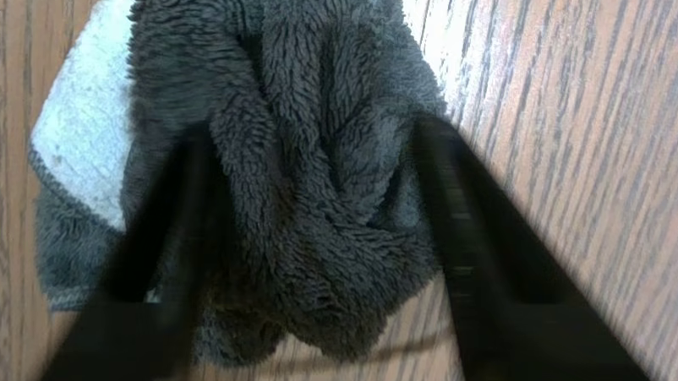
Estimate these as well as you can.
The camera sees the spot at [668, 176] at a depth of 21 centimetres.
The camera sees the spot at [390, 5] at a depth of 13 centimetres.
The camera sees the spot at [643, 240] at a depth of 22 centimetres.
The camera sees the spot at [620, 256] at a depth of 22 centimetres.
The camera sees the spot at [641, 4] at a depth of 19 centimetres.
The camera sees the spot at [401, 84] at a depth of 14 centimetres.
